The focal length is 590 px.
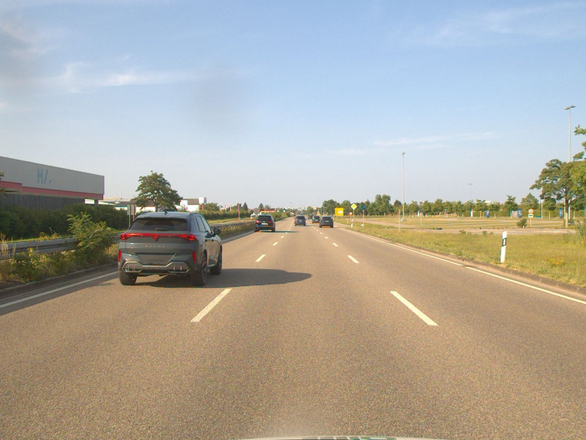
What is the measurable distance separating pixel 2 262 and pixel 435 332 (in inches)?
366

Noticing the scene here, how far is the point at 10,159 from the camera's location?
79.6m

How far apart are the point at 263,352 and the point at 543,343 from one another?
3.53 m

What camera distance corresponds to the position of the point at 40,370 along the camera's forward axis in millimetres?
6004

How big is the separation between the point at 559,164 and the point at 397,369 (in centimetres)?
7381

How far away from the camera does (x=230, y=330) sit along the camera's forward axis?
8089mm

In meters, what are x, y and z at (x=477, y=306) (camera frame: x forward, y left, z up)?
(10.54, -3.32, -1.49)

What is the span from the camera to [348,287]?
1321 centimetres

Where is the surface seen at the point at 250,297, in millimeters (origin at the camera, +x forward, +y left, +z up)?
(11474, 820, -1420)

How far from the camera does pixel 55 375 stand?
19.2 feet

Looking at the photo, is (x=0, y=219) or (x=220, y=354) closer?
(x=220, y=354)

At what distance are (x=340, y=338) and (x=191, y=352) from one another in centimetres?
200

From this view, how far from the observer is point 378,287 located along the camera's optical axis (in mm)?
13231

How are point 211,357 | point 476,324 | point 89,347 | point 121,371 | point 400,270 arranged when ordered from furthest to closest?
1. point 400,270
2. point 476,324
3. point 89,347
4. point 211,357
5. point 121,371

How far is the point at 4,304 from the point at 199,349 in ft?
17.0

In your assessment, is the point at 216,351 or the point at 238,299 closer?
the point at 216,351

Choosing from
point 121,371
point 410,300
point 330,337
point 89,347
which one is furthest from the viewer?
point 410,300

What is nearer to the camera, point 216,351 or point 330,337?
point 216,351

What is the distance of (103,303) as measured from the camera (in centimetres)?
1120

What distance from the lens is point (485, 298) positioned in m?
11.6

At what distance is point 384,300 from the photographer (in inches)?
436

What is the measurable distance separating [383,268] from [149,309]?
9.89 metres

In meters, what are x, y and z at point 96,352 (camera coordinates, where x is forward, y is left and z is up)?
(6.78, 2.21, -1.43)
